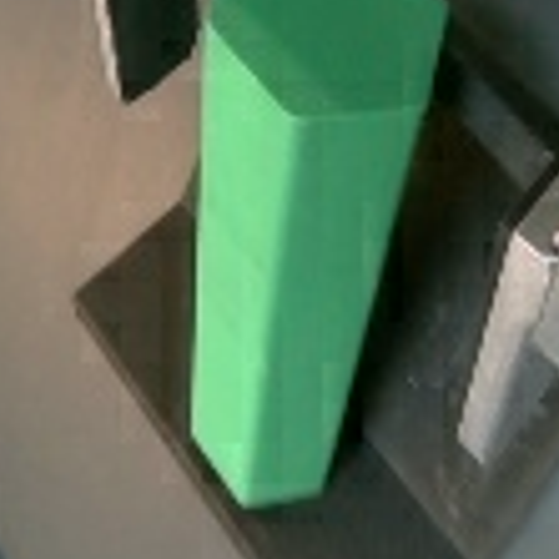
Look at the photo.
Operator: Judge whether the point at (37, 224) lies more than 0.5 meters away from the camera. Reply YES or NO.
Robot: NO
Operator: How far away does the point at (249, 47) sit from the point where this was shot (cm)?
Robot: 12.3 centimeters
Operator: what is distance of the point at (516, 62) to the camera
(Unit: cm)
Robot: 19.4 centimeters
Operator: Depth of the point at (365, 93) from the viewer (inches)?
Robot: 4.8 inches
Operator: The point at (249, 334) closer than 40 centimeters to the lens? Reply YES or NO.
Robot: YES
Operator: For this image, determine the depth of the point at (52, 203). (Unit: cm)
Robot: 28.0 centimeters
